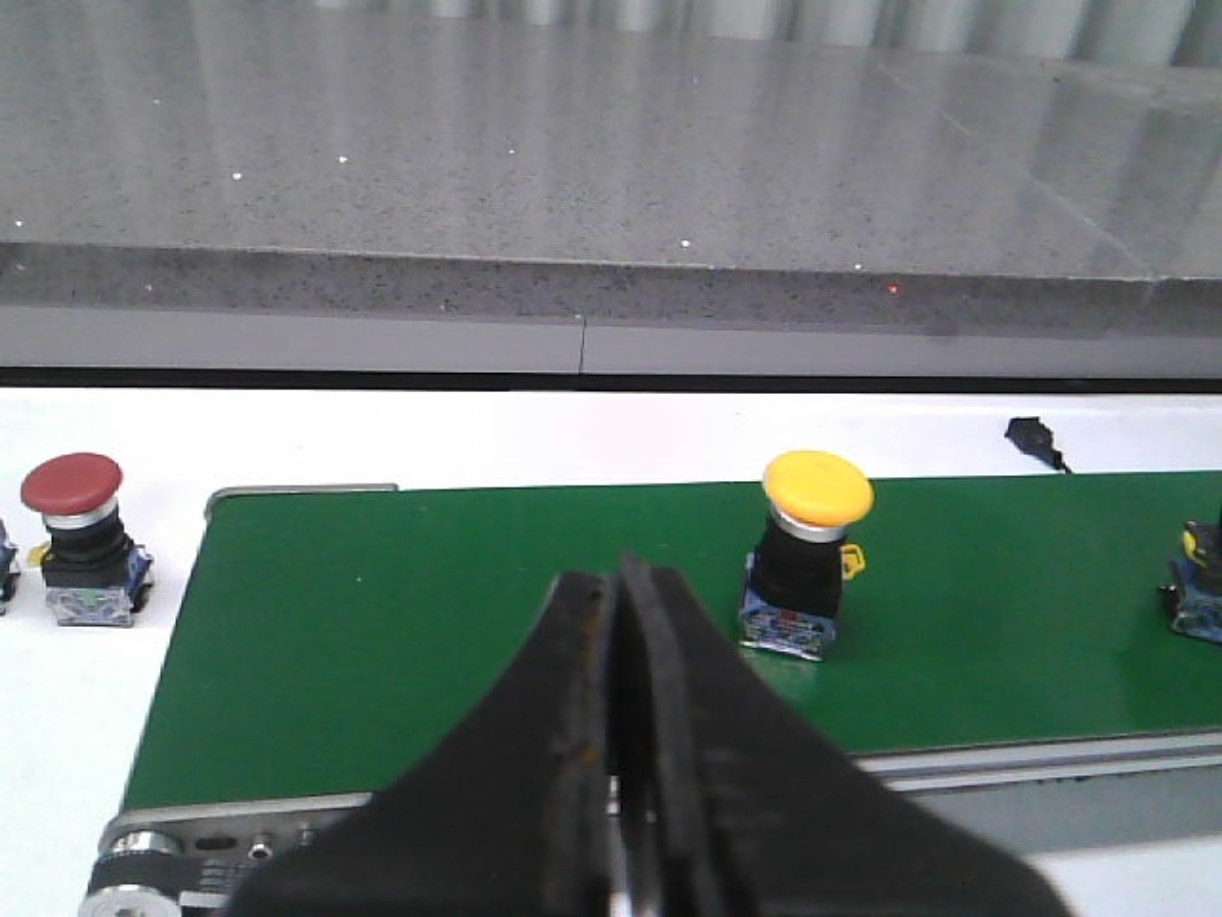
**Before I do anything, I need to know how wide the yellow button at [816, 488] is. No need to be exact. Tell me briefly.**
Around 4 cm, I'd say.

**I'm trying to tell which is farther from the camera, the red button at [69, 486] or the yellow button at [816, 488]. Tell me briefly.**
The red button is farther.

